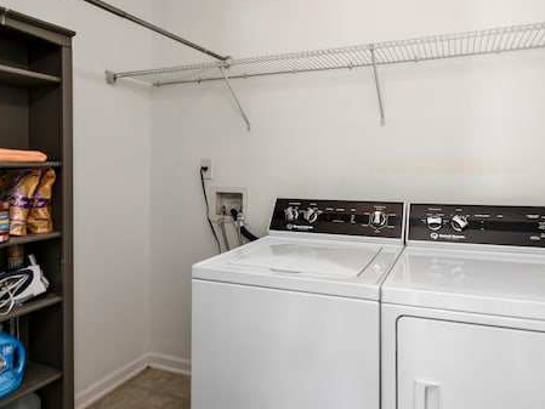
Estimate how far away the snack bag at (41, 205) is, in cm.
158.9
